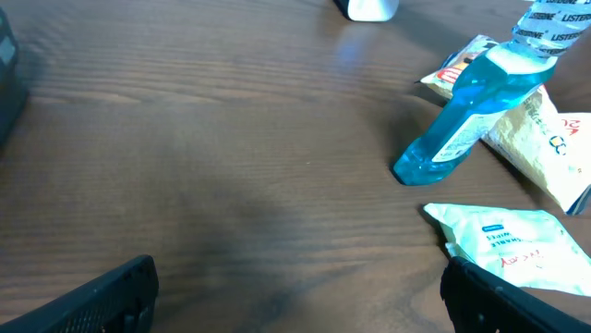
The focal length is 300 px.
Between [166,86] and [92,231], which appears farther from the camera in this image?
[166,86]

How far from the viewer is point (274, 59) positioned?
1.171 feet

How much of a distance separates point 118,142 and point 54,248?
0.092 m

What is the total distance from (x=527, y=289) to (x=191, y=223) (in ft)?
0.890

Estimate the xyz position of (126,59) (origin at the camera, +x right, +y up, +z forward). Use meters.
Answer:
(-0.178, 0.111, 0.309)

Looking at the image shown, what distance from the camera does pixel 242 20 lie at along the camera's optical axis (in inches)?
15.48

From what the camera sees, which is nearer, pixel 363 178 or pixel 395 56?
pixel 363 178

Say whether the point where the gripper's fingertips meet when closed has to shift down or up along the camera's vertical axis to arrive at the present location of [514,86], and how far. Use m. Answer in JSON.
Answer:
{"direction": "up", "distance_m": 0.085}

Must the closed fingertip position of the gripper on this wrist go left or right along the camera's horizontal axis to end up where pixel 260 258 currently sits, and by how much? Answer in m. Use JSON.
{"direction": "left", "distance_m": 0.025}

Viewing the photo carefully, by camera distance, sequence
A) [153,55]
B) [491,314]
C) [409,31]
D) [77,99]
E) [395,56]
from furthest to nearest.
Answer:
[409,31]
[395,56]
[153,55]
[77,99]
[491,314]

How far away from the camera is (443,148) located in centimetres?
23.9

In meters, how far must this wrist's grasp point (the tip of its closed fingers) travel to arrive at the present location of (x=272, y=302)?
0.119

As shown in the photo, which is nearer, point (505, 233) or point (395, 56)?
point (505, 233)

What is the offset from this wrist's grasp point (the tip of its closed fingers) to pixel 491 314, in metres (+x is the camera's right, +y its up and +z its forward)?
(0.048, -0.002, -0.023)

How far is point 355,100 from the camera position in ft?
1.113

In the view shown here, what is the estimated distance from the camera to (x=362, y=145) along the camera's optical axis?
11.80 inches

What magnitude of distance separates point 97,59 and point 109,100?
0.207 feet

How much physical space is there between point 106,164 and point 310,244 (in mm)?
172

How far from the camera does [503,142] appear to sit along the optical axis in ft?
1.037

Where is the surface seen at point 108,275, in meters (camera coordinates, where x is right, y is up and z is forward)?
(-0.051, -0.029, 0.080)

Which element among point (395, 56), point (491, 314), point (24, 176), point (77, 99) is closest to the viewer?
point (491, 314)

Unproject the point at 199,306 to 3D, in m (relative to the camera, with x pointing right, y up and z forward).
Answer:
(-0.062, -0.088, 0.189)

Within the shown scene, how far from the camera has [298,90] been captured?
0.332 metres

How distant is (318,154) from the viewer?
28.2cm

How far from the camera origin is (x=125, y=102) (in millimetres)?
275

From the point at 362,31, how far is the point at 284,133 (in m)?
0.246

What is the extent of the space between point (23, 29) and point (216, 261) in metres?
0.323
